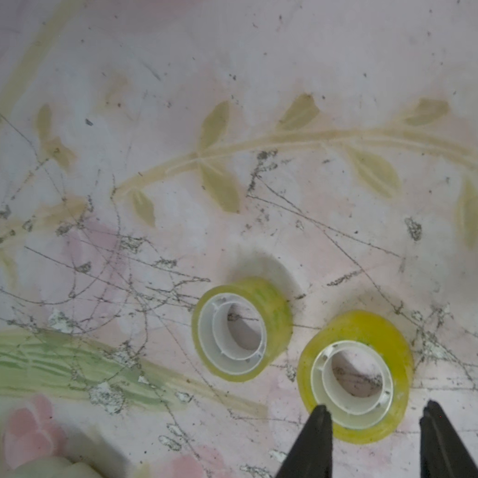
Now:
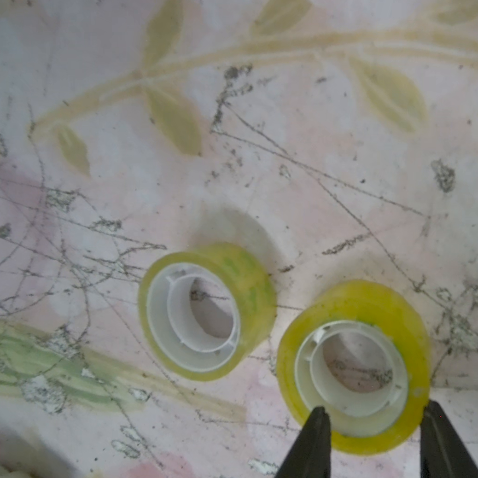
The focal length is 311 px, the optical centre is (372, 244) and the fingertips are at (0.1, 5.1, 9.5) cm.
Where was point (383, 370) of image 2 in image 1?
[373, 375]
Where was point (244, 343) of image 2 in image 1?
[268, 354]
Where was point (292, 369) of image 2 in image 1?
[308, 376]
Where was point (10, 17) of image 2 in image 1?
[104, 114]
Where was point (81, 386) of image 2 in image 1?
[137, 391]
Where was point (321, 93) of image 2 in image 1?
[326, 170]
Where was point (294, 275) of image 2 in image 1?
[306, 301]
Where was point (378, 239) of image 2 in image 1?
[368, 274]
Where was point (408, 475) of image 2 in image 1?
[395, 460]
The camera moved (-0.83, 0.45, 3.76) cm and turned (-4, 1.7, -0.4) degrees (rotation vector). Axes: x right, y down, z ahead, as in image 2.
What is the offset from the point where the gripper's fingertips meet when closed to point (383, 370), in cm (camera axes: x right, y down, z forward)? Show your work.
Match in image 1: (373, 375)
Lens distortion: small, but non-square pixels can throw off triangulation
Depth ~ 11.2 cm
Right of the camera ~ 0.4 cm
Down from the camera ~ 4.2 cm
From the fingertips = (right, down, depth) - fingertips = (0.4, 4.2, 11.2) - (0.1, 5.1, 9.5) = (0.3, -0.9, 1.7) cm
Is that point where the fingertips would close? no
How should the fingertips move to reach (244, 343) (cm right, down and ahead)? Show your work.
Match in image 1: (268, 354)
Lens distortion: small
Corrected for the turn = (268, 354) rotated by (4, -1.7, 0.4) degrees = (259, 330)
Parallax in x = 259 - 244 = 15 px
Pixels from centre = 259 - 372 = -113 px
Depth = (focal length * move right - pixels from centre * move ahead) / parallax = (311 * (-0.83) - (-113) * 3.76) / 15 = (-258.13 - (-424.88)) / 15 = 166.75 / 15 = 11.1 cm
Right of the camera ~ -4.6 cm
Down from the camera ~ 3.3 cm
From the fingertips = (right, down, depth) - fingertips = (-4.6, 3.3, 11.1) - (0.1, 5.1, 9.5) = (-4.7, -1.8, 1.6) cm
Is that point where the fingertips would close? no
